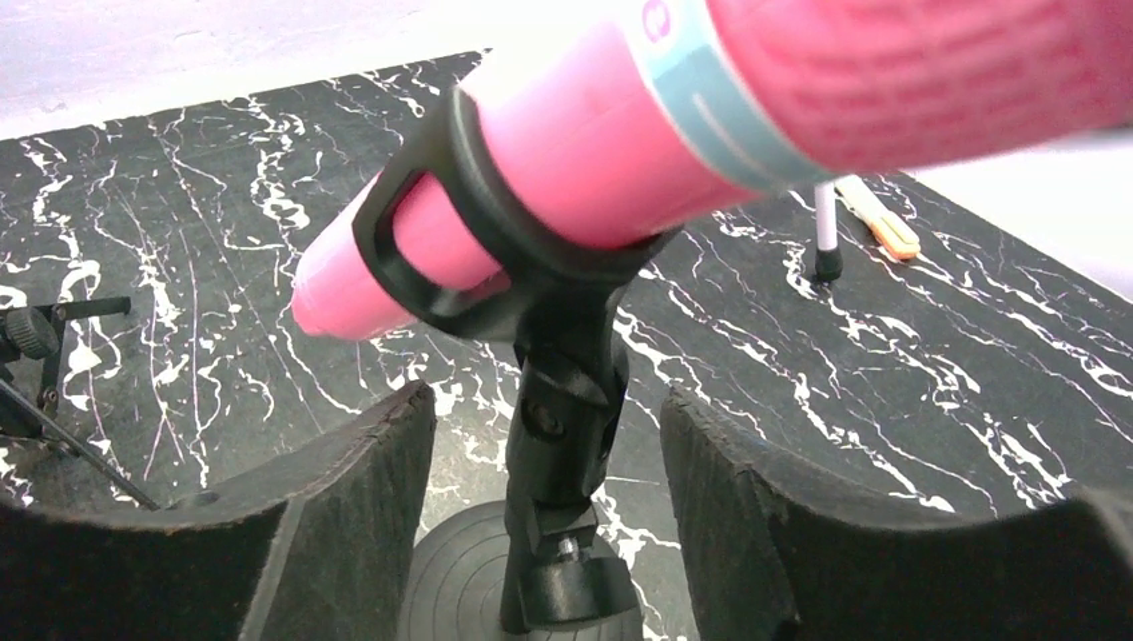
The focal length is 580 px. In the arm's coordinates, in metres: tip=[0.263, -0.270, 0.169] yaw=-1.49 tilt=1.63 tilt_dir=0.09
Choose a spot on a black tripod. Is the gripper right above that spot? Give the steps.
Black tripod: at (34, 334)
Going straight down, the gripper lands at: (503, 599)
Error right in the image ≈ -0.202 m
Error up in the image ≈ 0.068 m
Image right, in the arm's axes = (cos(yaw), sin(yaw)) = (cos(-1.49), sin(-1.49)) = (0.081, -0.997)
Image up, in the arm's axes = (-sin(yaw), cos(yaw)) = (0.997, 0.081)
Move = error right * image right + error up * image up = -0.202 * (0.081, -0.997) + 0.068 * (0.997, 0.081) = (0.051, 0.207) m
New position = tip + move = (0.263, -0.270) + (0.051, 0.207) = (0.314, -0.063) m
Length of the move = sqrt(0.051^2 + 0.207^2) = 0.213 m
Lined up (within 0.02 m)? 0.213 >= 0.02, so no
